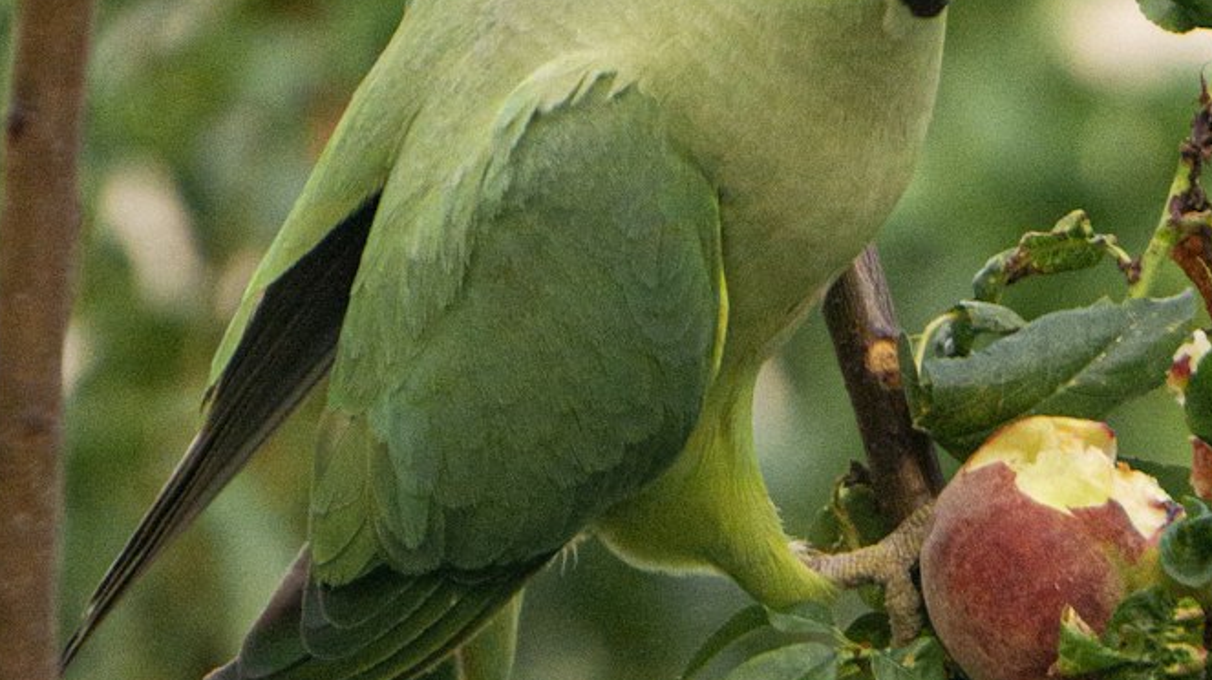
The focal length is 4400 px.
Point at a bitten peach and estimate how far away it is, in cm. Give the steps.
Pixel: (1037, 551)
Endpoints: (969, 679), (1105, 426)
Apparent size = sqrt((1105 - 969)^2 + (679 - 426)^2) = 287 px
Actual size: about 5.0 cm
Distance = focal length * actual size / apparent size = 4400 * 5.0 / 287 = 76.7 cm
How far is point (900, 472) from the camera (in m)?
0.815
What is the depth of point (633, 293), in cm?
90.4
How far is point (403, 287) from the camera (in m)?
0.912
